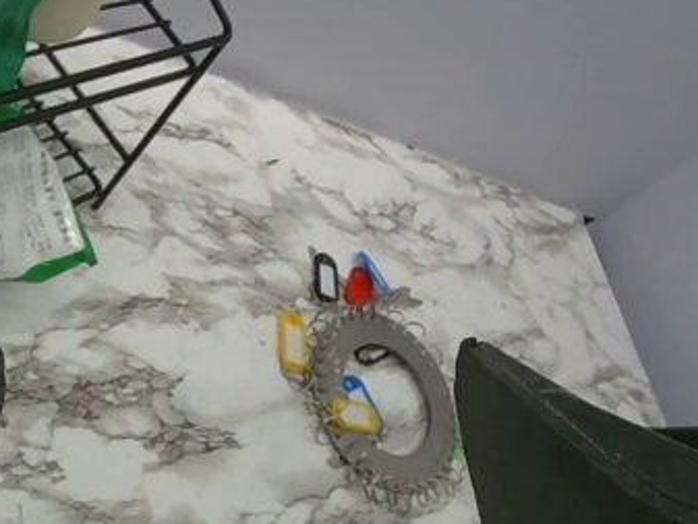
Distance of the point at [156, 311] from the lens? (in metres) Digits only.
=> 0.516
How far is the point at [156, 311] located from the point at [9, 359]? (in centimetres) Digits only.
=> 10.8
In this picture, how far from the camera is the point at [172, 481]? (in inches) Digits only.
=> 18.2
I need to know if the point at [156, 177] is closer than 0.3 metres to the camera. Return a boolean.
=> false
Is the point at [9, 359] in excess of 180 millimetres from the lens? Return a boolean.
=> true
